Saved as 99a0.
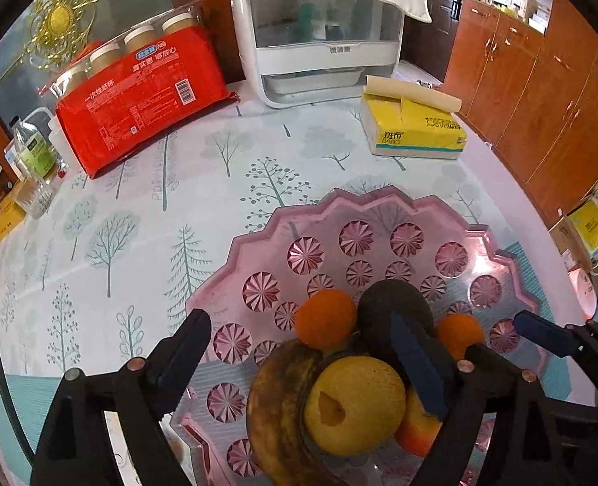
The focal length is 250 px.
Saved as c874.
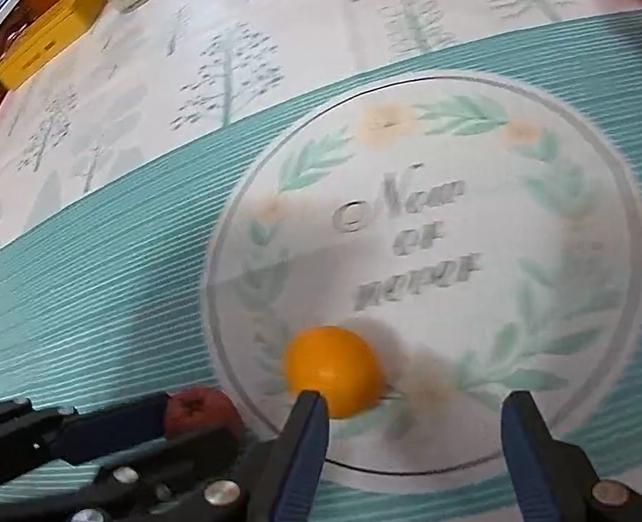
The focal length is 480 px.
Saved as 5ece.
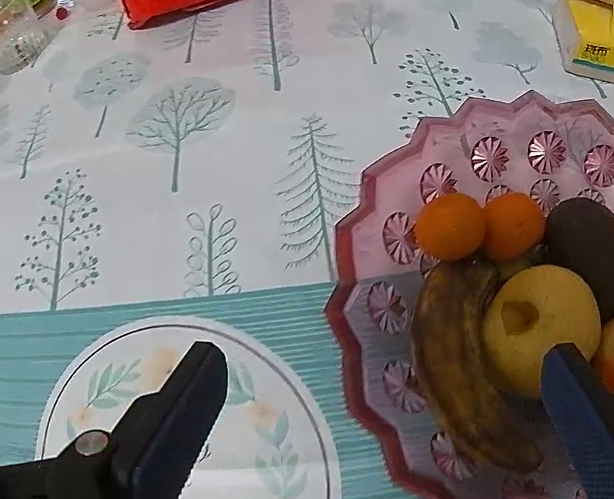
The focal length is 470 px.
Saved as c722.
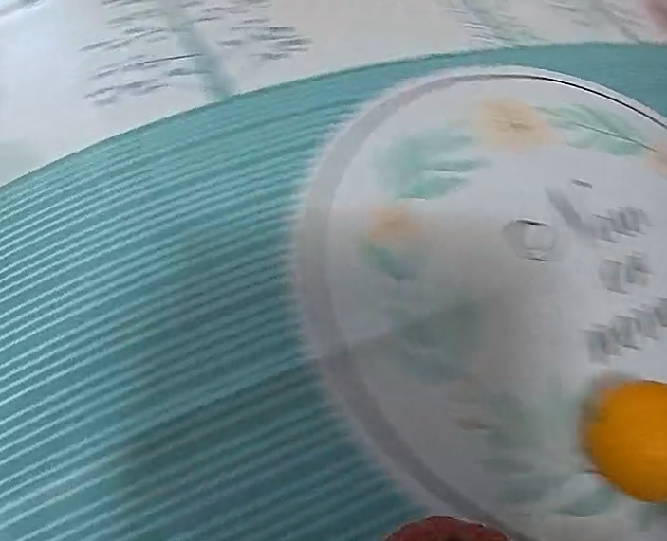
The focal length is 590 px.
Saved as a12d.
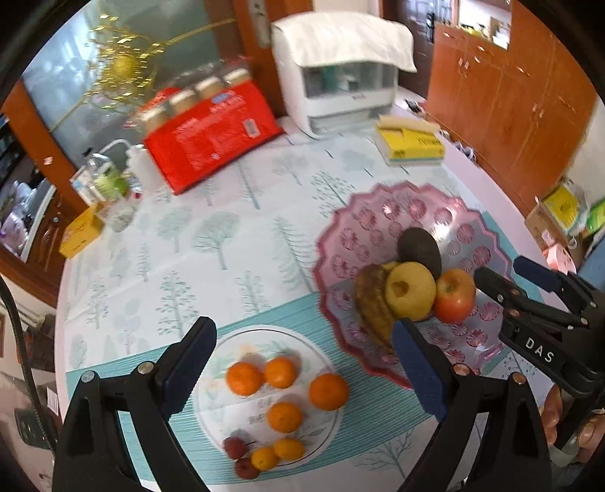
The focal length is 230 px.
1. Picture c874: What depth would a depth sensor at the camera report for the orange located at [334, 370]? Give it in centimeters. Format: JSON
{"answer_cm": 15.3}
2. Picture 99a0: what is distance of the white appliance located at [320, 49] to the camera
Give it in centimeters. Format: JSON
{"answer_cm": 27.2}
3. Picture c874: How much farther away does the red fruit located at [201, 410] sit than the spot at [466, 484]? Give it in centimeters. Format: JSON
{"answer_cm": 2.5}
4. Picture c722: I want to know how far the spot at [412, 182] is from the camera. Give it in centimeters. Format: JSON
{"answer_cm": 19.4}
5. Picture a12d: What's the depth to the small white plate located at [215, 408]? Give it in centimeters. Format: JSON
{"answer_cm": 25.0}
